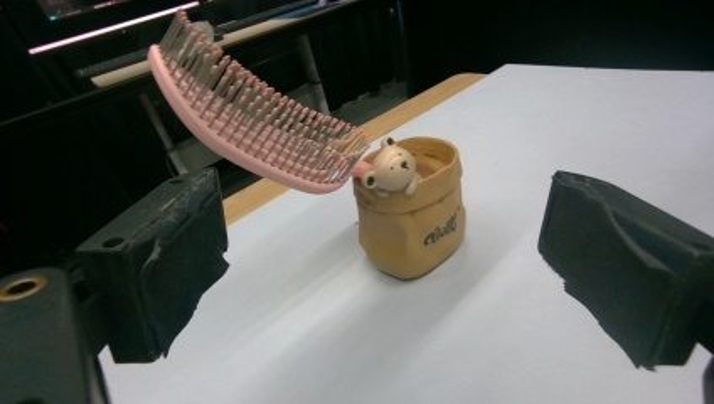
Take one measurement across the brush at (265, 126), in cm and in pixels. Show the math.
True size ≈ 11.3 cm
Edge pixels: (150, 48), (345, 180)
Size in the image = √((345 - 150)² + (180 - 48)²) = 235 px
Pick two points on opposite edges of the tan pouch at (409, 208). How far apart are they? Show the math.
True size ≈ 7.2 cm
Edge pixels: (359, 214), (460, 202)
Size in the image = √((460 - 359)² + (214 - 202)²) = 102 px
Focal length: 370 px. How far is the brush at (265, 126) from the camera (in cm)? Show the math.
Distance from the camera = focal length · true size / size in the image = 370 · 11.3 / 235 = 17.8 cm
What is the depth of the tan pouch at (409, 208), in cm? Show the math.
Distance from the camera = focal length · true size / size in the image = 370 · 7.2 / 102 = 26.1 cm
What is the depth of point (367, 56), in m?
2.395
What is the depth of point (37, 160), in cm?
134.7
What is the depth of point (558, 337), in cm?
20.9
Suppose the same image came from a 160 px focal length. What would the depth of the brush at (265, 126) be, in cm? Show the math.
Distance from the camera = focal length · true size / size in the image = 160 · 11.3 / 235 = 7.7 cm
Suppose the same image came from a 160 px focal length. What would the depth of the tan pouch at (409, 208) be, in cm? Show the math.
Distance from the camera = focal length · true size / size in the image = 160 · 7.2 / 102 = 11.3 cm
